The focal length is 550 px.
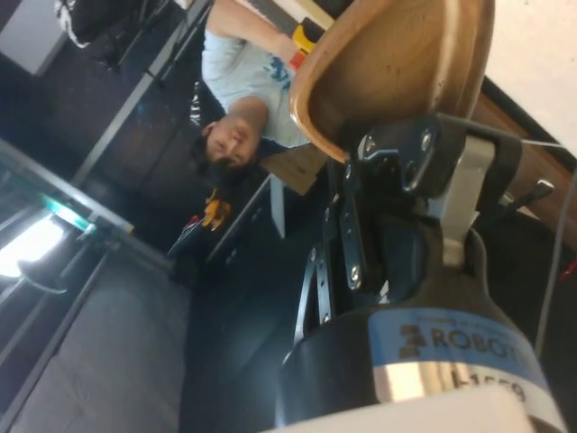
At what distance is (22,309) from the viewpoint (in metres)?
3.017

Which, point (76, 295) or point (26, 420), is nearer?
point (26, 420)

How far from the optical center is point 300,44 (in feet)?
3.774

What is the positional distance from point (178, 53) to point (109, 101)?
615mm

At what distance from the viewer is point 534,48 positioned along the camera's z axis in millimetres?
472

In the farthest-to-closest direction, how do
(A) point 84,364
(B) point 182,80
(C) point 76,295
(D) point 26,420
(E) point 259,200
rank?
1. (E) point 259,200
2. (B) point 182,80
3. (C) point 76,295
4. (A) point 84,364
5. (D) point 26,420

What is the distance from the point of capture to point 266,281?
10.748 feet

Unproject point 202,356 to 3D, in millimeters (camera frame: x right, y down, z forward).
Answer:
(-544, 810, 3406)

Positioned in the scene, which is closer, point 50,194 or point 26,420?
point 26,420

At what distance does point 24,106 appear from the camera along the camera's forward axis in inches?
149.92

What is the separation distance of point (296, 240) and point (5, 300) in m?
1.620

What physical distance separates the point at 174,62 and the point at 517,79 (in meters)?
3.428

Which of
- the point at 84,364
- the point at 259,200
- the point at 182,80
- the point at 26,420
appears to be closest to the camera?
the point at 26,420

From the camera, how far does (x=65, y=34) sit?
146.99 inches

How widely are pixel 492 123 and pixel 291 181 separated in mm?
2265

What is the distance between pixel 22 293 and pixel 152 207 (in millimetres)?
1186

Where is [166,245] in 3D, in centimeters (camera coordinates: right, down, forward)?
(-94.6, 15.1, 418.7)

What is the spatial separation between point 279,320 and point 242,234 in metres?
1.275

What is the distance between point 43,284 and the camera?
9.912 ft

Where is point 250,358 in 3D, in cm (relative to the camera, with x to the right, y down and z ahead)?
(-21.3, 70.4, 291.3)

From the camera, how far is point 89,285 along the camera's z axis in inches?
139.49

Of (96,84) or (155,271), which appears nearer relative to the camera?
(96,84)

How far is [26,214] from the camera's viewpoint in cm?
369.0
